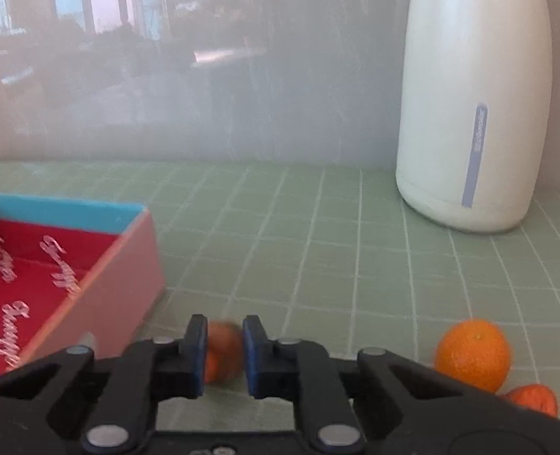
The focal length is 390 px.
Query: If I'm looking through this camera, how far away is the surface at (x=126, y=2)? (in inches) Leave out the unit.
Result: 14.6
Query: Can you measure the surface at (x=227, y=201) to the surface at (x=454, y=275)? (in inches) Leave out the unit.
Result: 7.7
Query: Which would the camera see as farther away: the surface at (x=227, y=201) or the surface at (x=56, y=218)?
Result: surface at (x=227, y=201)
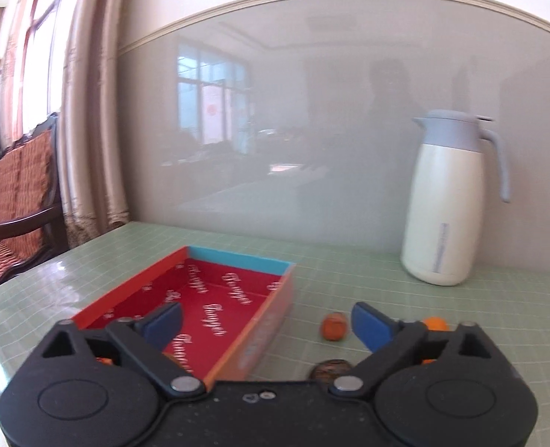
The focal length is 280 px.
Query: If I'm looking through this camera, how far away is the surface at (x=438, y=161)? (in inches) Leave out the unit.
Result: 13.4
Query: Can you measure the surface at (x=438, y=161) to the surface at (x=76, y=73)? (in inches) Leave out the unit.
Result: 34.3
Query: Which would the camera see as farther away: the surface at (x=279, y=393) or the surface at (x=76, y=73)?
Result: surface at (x=76, y=73)
